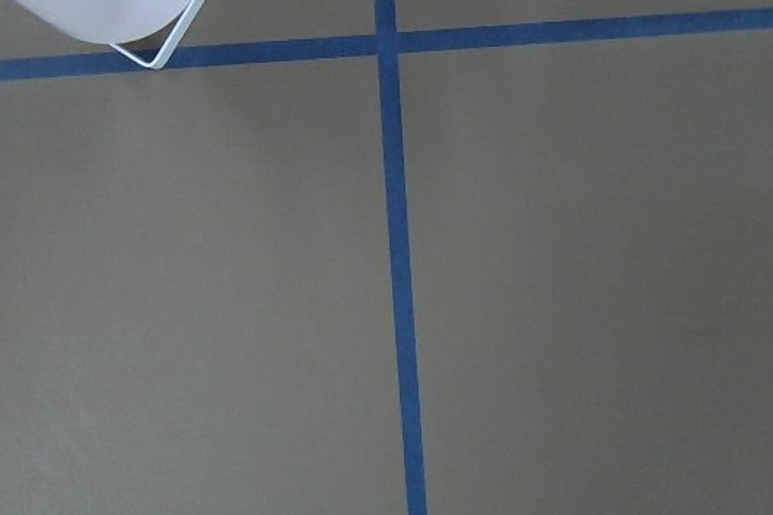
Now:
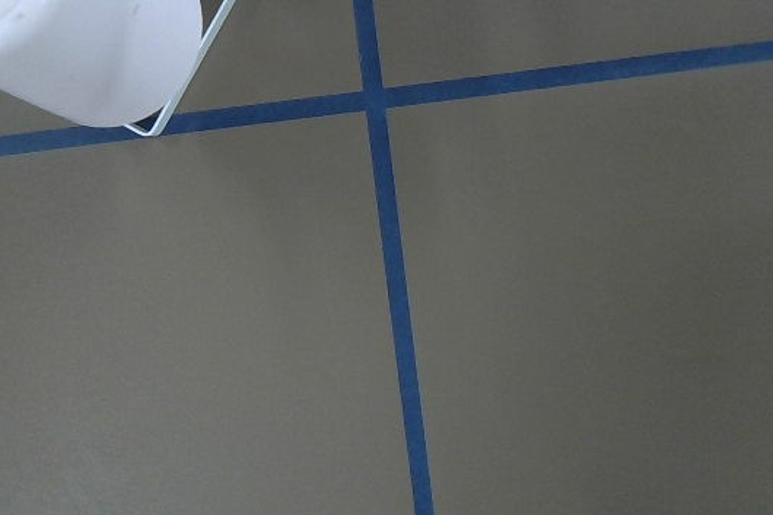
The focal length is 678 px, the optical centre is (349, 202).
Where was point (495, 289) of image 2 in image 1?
[499, 247]
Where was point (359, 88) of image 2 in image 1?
[372, 31]
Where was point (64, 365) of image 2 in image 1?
[53, 300]
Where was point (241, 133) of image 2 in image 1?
[247, 71]
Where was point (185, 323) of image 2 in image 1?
[180, 264]
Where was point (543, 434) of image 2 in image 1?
[539, 398]
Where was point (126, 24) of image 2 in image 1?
out of view
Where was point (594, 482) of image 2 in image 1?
[588, 450]
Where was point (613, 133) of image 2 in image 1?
[632, 93]
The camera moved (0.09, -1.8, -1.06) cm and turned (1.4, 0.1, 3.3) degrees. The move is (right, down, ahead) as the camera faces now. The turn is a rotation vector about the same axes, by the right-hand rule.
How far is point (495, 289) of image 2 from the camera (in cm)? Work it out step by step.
In image 1: (499, 247)
Lens distortion: small
Without the rotation = (499, 247) rotated by (-1.4, -0.1, -3.3) degrees = (501, 255)
Disparity in y = 255 − 289 = -34 px
Pixels from centre = 255 − 202 = 53 px
Depth = (focal length × move down − pixels from centre × move ahead) / disparity = (678 × (-1.8) − 53 × (-1.06)) / (-34) = (-1220.4 − (-56.18)) / (-34) = -1164.22 / (-34) = 34.2 cm
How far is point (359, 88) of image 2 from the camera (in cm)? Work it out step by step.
In image 1: (372, 31)
Lens distortion: small
Without the rotation = (372, 31) rotated by (-1.4, -0.1, -3.3) degrees = (361, 48)
Disparity in y = 48 − 88 = -40 px
Pixels from centre = 48 − 202 = -154 px
Depth = (focal length × move down − pixels from centre × move ahead) / disparity = (678 × (-1.8) − (-154) × (-1.06)) / (-40) = (-1220.4 − 163.24) / (-40) = -1383.64 / (-40) = 34.6 cm
